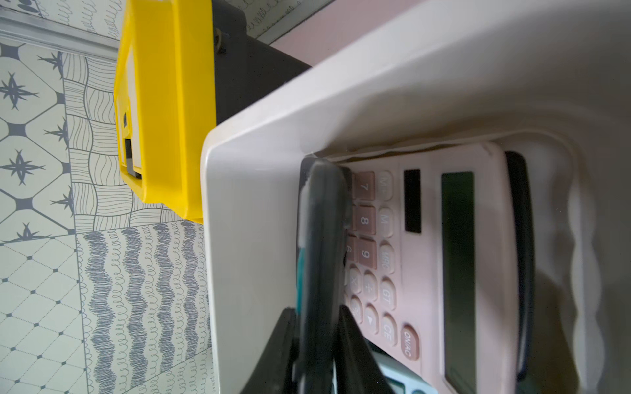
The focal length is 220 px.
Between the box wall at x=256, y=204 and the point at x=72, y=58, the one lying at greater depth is the point at x=72, y=58.
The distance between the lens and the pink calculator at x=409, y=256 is 11.6 centimeters.
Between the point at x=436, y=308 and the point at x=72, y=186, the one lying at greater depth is the point at x=72, y=186.
